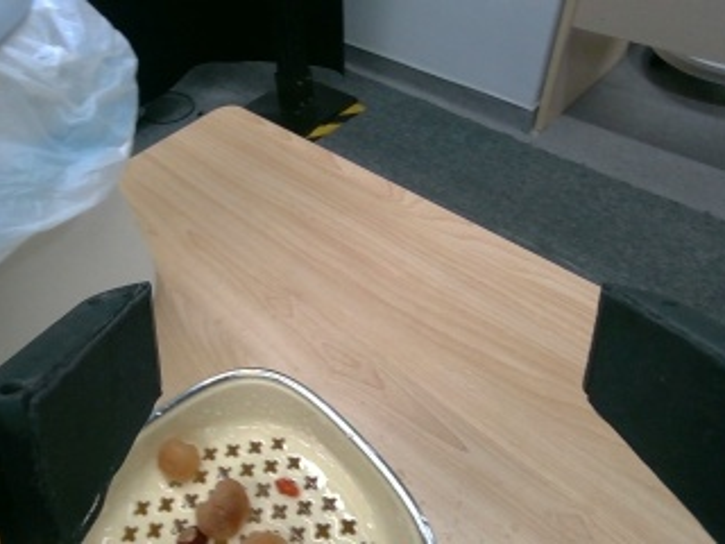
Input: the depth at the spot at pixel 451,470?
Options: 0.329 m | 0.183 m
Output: 0.329 m
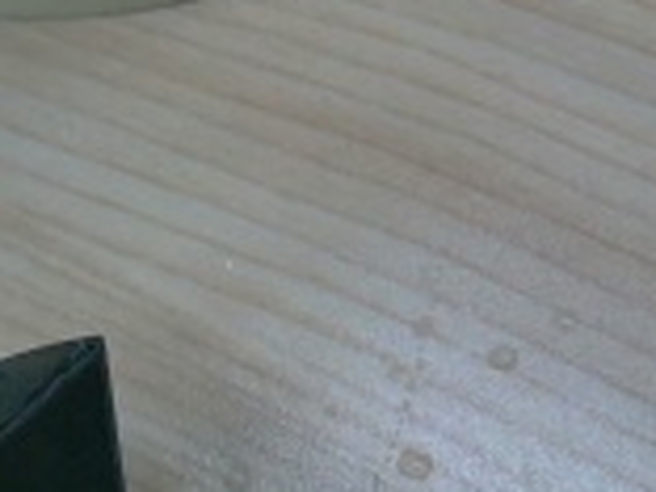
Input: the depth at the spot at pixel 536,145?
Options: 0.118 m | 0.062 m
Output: 0.118 m
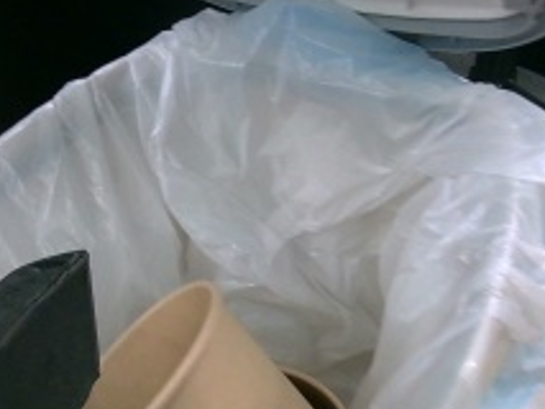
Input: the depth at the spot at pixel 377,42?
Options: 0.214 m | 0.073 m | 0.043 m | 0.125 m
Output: 0.214 m
